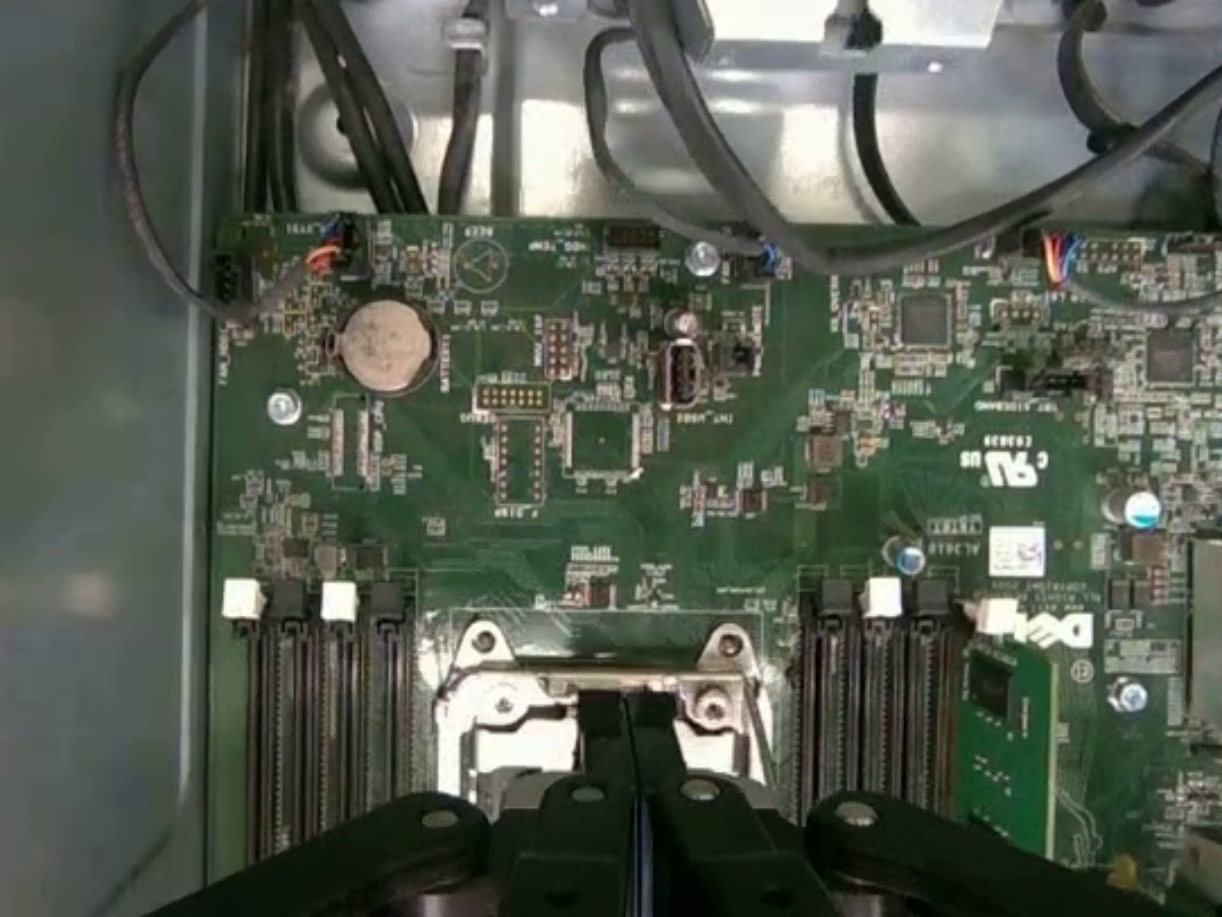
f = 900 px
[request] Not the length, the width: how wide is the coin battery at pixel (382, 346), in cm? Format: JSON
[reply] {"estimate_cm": 2.0}
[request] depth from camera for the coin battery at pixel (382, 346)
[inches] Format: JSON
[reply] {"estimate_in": 7.8}
